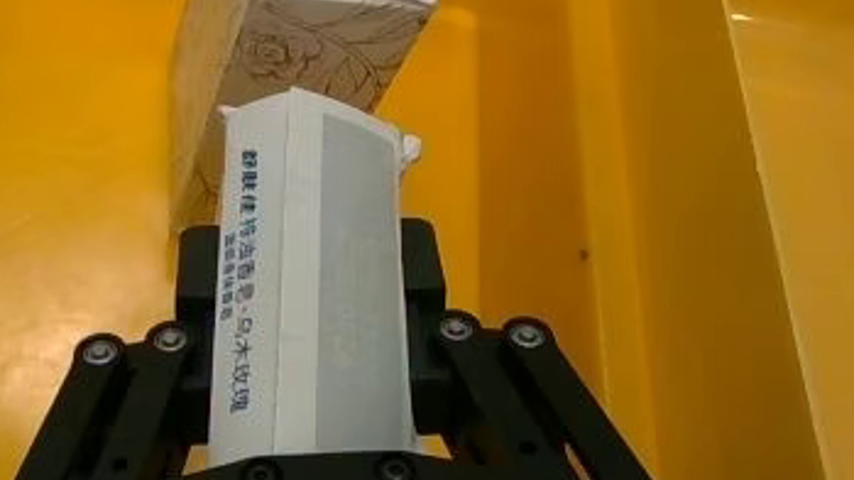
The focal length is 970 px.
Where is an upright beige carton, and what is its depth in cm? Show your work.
Location: (307, 251)
Endpoints: (216, 277), (402, 277)
Span in the image = 402 - 216 = 186 px
Physical span ~ 2.9 cm
Depth = focal length * physical span / span in the image = 970 * 2.9 / 186 = 15.1 cm
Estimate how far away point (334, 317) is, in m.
0.145
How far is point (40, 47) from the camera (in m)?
0.279
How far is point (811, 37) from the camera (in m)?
0.341
